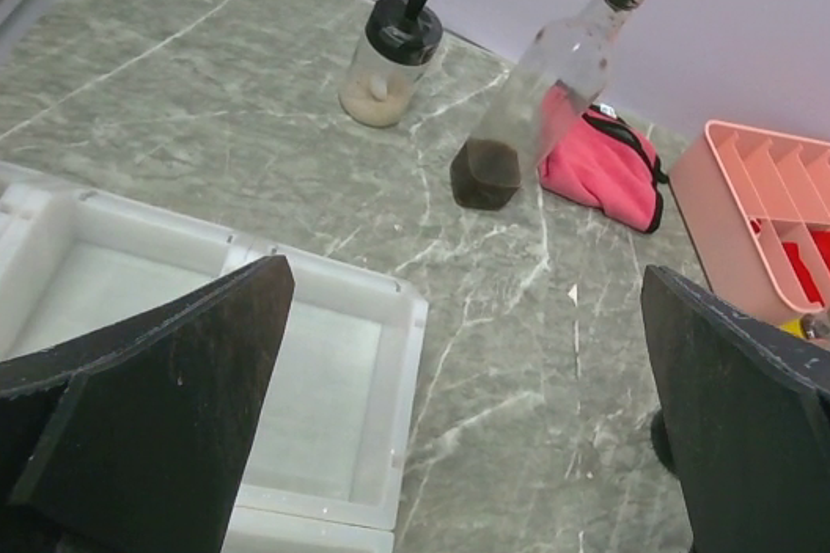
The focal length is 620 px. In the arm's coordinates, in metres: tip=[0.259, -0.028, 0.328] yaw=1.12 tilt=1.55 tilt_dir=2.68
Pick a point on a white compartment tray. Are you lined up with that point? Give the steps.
White compartment tray: at (80, 258)
Where the gripper would land if lowered straight down: (276, 489)
Gap right in the picture ≈ -0.147 m
Gap up in the picture ≈ 0.138 m
Picture right, in the arm's axes = (cos(yaw), sin(yaw)) = (cos(1.12), sin(1.12)) = (0.436, 0.900)
Picture up, in the arm's axes = (-sin(yaw), cos(yaw)) = (-0.900, 0.436)
Move = gap right · picture right + gap up · picture up = -0.147 · (0.436, 0.900) + 0.138 · (-0.900, 0.436) = (-0.188, -0.072) m
Goal = tip + move = (0.259, -0.028) + (-0.188, -0.072) = (0.071, -0.100) m
Distance to move = √((-0.188)² + (-0.072)²) = 0.201 m
Lined up (within 0.02 m)? 0.201 ≥ 0.02, so no
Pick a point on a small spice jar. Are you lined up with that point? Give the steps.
Small spice jar: at (403, 33)
Where the gripper would land if lowered straight down: (276, 489)
Gap right in the picture ≈ 0.017 m
Gap up in the picture ≈ 0.344 m
Picture right, in the arm's axes = (cos(yaw), sin(yaw)) = (cos(1.12), sin(1.12)) = (0.436, 0.900)
Picture up, in the arm's axes = (-sin(yaw), cos(yaw)) = (-0.900, 0.436)
Move = gap right · picture right + gap up · picture up = 0.017 · (0.436, 0.900) + 0.344 · (-0.900, 0.436) = (-0.302, 0.165) m
Goal = tip + move = (0.259, -0.028) + (-0.302, 0.165) = (-0.043, 0.137) m
Distance to move = √((-0.302)² + 0.165²) = 0.344 m
Lined up (within 0.02 m)? 0.344 ≥ 0.02, so no
